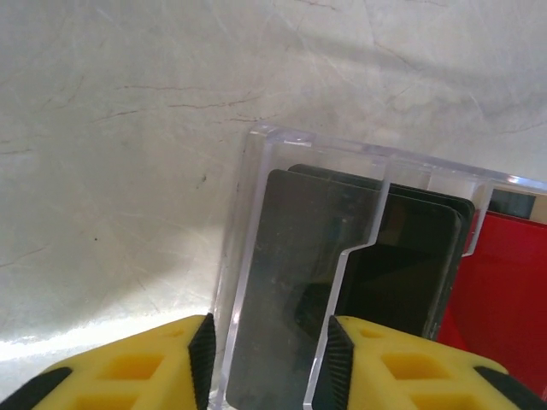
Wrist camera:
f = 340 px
To get farther from the black card at (x=410, y=266), which way should the gripper slide sideways in the camera's view, right or left?
(a) right (b) left

b

To line up the gripper with the black card at (x=410, y=266), which way, right or left, should the gripper be moved in the camera's view?
(a) right (b) left

a

